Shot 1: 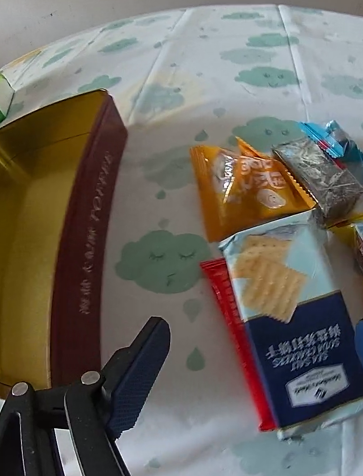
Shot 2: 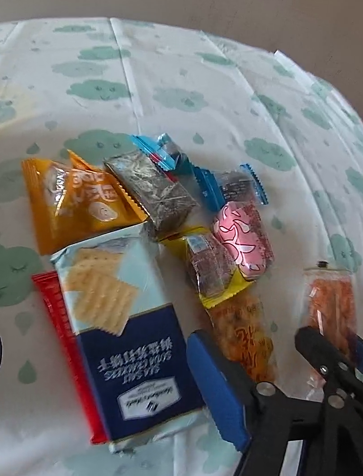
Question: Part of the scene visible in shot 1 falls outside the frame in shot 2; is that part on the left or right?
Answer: left

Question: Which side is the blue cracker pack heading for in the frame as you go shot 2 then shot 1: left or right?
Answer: right

